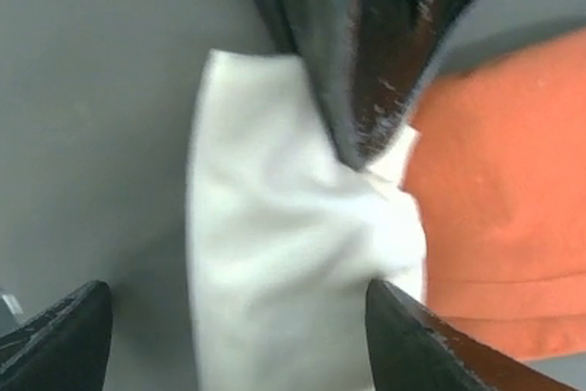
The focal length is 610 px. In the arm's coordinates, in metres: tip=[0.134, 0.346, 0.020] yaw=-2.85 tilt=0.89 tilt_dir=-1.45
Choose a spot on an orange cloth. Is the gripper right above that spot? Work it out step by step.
Orange cloth: pixel (579, 176)
Where the gripper would land: (237, 295)
Error right in the picture ≈ 0.091 m
Error up in the picture ≈ 0.030 m
Picture right, in the arm's axes = (cos(yaw), sin(yaw)) = (cos(-2.85), sin(-2.85)) = (-0.958, -0.287)
Picture up, in the arm's axes = (-sin(yaw), cos(yaw)) = (0.287, -0.958)
Move = error right · picture right + error up · picture up = 0.091 · (-0.958, -0.287) + 0.030 · (0.287, -0.958) = (-0.079, -0.055) m
Goal = tip + move = (0.134, 0.346) + (-0.079, -0.055) = (0.055, 0.291) m
Distance to move = √((-0.079)² + (-0.055)²) = 0.096 m
Lined up (within 0.02 m)? 0.096 ≥ 0.02, so no
